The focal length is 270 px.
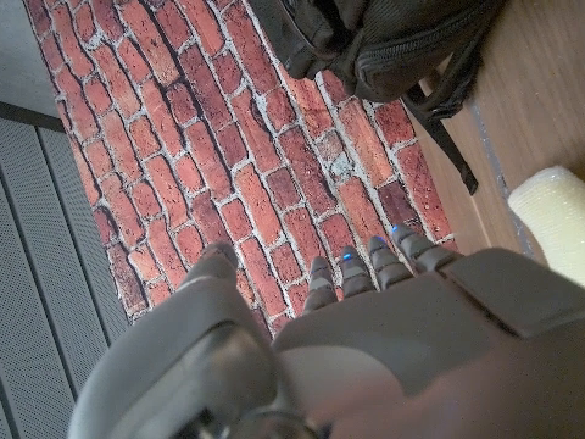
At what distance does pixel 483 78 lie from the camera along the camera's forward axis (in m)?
0.242

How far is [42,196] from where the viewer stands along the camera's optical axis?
139.6 cm

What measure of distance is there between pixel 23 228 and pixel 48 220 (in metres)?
0.104

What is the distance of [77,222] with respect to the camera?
1.504 metres

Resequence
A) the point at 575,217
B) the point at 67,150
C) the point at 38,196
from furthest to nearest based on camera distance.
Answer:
1. the point at 67,150
2. the point at 38,196
3. the point at 575,217

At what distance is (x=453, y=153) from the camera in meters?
0.360

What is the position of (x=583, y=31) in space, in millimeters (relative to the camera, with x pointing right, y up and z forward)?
(159, 95, 135)

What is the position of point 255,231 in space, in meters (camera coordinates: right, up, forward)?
(-0.085, -0.026, 0.656)

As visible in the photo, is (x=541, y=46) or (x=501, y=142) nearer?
(x=541, y=46)

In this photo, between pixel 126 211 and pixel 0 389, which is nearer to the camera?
pixel 126 211

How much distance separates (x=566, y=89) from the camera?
0.157 m

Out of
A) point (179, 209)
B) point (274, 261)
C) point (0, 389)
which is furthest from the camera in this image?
point (0, 389)

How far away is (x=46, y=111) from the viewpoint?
1.528 metres

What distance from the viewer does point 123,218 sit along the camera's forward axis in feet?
2.459

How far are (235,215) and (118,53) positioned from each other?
1.551 ft

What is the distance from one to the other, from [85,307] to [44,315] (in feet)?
0.519

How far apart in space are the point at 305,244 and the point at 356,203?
0.145m

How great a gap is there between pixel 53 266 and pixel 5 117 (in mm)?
662

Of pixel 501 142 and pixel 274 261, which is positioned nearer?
pixel 501 142

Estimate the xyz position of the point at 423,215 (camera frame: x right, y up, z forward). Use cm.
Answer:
(27.8, 0.8, 54.9)

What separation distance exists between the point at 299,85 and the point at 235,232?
1.123 feet

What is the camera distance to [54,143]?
154.4 cm

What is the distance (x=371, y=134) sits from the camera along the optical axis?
572mm
